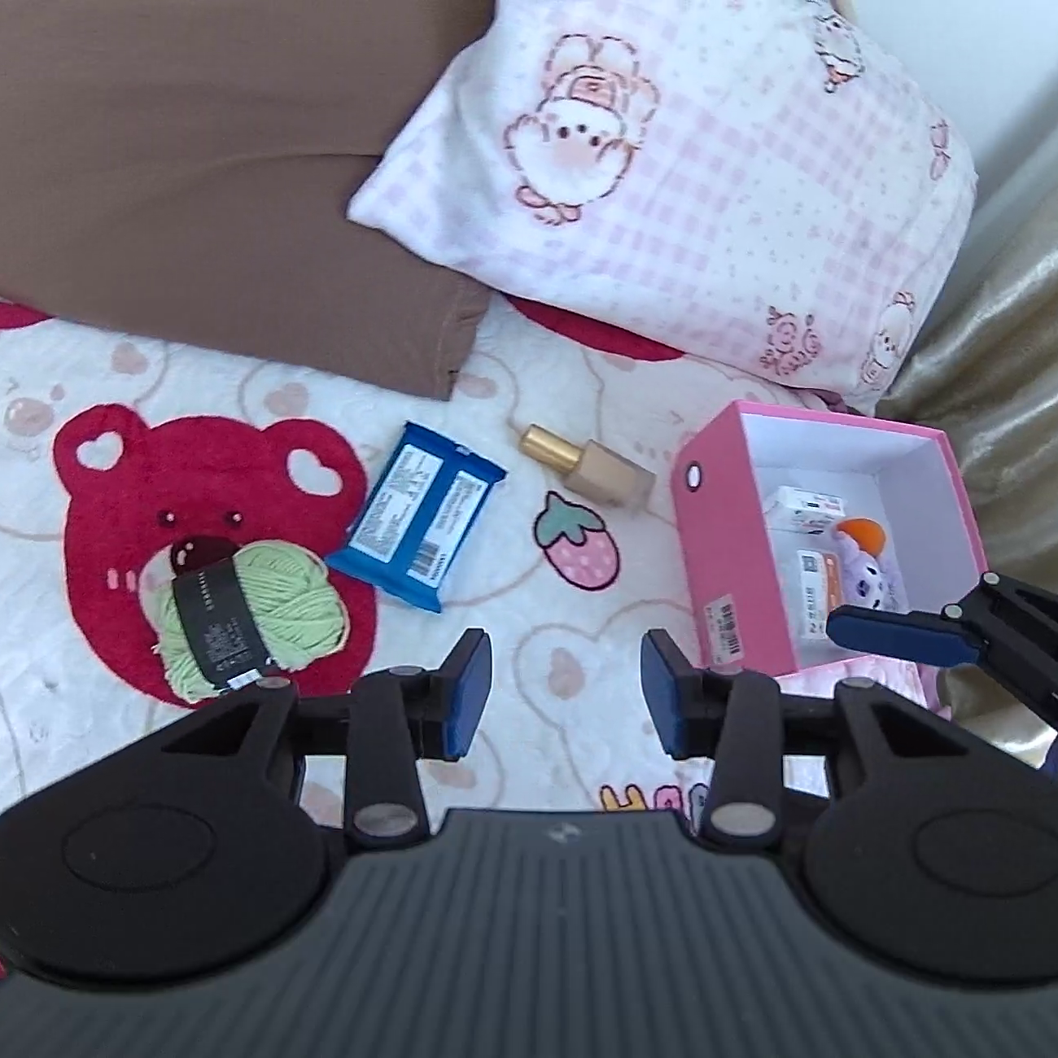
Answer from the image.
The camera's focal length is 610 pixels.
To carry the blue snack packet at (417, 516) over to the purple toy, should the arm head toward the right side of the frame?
Yes
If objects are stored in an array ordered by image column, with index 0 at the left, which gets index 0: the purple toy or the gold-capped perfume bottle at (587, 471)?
The gold-capped perfume bottle
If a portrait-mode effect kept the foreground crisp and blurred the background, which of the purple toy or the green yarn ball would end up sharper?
The green yarn ball
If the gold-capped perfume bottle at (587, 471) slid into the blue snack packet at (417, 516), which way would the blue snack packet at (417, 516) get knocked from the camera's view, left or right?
Left
